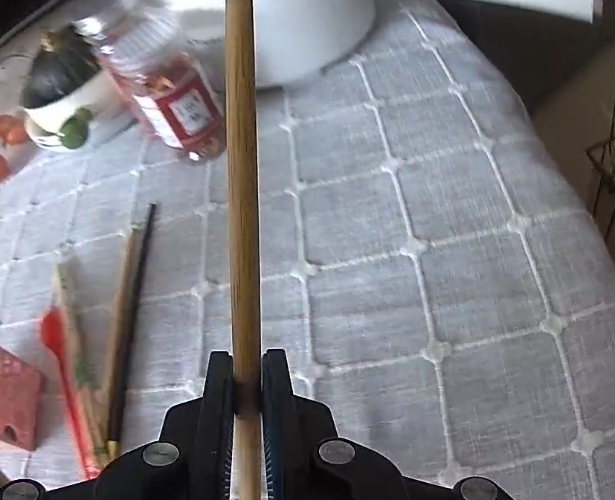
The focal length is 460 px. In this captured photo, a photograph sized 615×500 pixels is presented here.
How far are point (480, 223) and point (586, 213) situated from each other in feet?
0.26

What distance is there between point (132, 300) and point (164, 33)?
19.8 centimetres

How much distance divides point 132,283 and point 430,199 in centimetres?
22.2

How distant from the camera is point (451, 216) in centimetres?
28.7

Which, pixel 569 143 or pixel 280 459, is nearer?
pixel 280 459

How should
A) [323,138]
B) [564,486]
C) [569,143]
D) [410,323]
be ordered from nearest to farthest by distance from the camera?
1. [564,486]
2. [410,323]
3. [323,138]
4. [569,143]

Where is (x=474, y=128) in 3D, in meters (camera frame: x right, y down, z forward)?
(0.127, -0.090, 0.321)

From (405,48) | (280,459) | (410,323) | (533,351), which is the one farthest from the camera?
(405,48)

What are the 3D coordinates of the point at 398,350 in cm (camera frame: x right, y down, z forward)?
(5.2, 5.6, 25.1)

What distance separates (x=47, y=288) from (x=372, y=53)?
36.1cm

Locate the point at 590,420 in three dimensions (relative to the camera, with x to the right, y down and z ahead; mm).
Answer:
(150, 87, 194)

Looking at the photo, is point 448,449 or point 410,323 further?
point 410,323

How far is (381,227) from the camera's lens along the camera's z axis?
0.980 ft

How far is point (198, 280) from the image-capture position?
314 mm

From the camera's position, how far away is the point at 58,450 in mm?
262

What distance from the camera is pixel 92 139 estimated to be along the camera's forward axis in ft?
1.39

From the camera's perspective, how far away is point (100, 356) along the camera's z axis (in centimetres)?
29.9

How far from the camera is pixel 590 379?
206mm

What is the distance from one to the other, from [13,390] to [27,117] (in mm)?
327

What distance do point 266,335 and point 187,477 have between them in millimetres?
206

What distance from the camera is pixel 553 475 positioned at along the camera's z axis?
0.611 ft

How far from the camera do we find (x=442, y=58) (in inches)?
14.67

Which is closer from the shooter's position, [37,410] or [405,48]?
[37,410]
